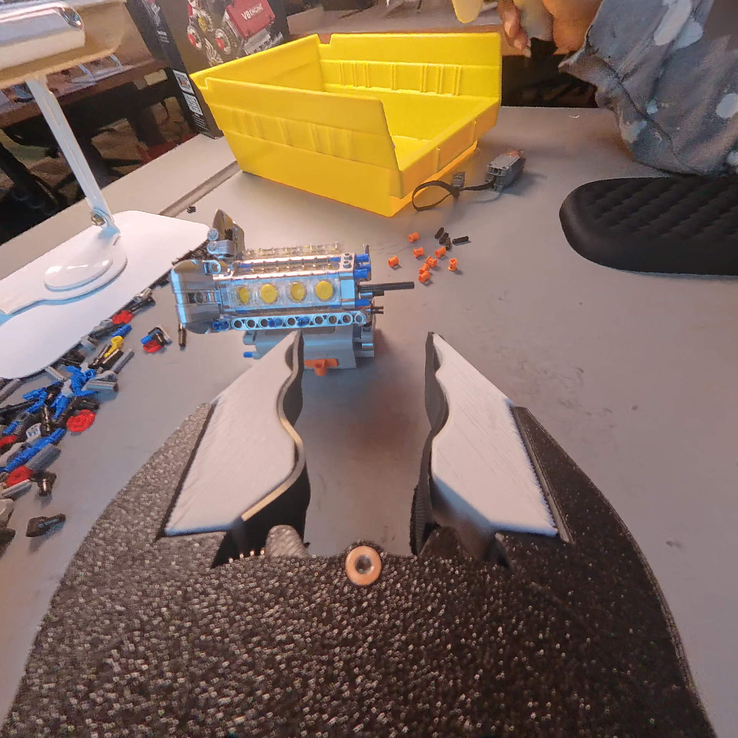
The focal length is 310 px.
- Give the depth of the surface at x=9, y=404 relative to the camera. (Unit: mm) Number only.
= 220
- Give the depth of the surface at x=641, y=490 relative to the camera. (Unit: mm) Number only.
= 158
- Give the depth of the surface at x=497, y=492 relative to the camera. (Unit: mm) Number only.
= 68
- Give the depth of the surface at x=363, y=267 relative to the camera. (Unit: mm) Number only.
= 184
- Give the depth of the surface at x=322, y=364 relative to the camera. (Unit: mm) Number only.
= 206
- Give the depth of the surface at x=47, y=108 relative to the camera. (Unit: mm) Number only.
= 258
